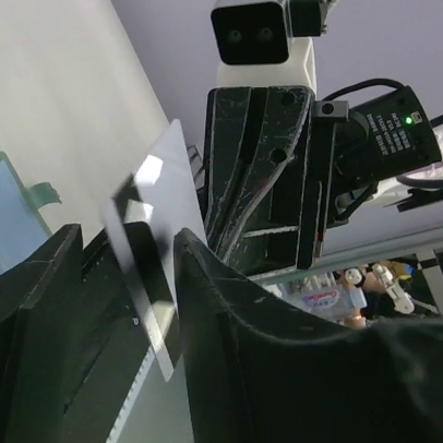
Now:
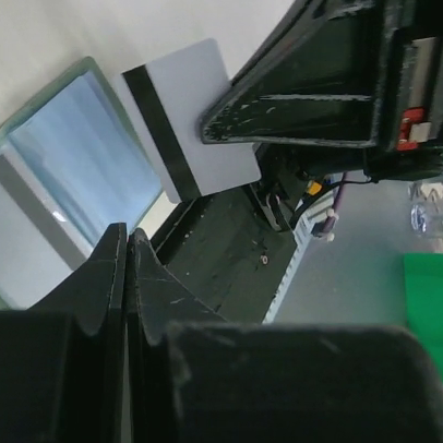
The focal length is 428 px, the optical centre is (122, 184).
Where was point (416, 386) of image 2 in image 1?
on the gripper
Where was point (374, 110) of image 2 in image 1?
moved
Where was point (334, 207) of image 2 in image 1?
hidden
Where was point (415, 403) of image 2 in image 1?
on the gripper
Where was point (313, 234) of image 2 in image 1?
hidden
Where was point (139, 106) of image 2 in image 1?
moved
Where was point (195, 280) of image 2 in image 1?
[79, 328]
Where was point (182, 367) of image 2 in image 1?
on the gripper
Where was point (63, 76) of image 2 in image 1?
out of view
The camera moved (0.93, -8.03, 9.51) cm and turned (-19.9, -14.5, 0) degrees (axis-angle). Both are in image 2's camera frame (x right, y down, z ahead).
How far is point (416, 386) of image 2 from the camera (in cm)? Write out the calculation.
Same point in image 1: it moves with the camera, so can't triangulate
Depth: about 3.0 cm
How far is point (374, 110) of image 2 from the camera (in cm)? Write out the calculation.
Same point in image 1: it moved, so can't triangulate
Depth: about 18.3 cm
